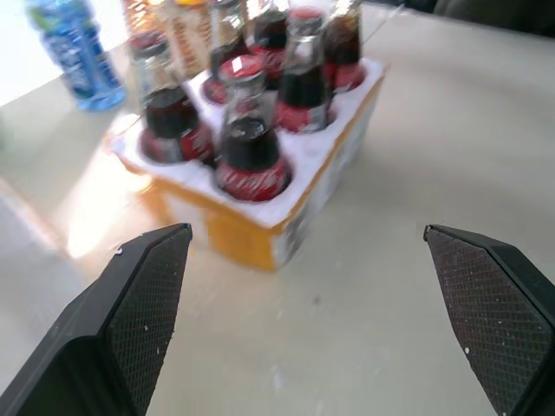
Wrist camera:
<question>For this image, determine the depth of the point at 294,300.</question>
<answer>0.301 meters.</answer>
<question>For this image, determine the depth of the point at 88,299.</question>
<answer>0.063 meters.</answer>
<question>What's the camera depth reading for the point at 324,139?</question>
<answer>0.293 meters.</answer>
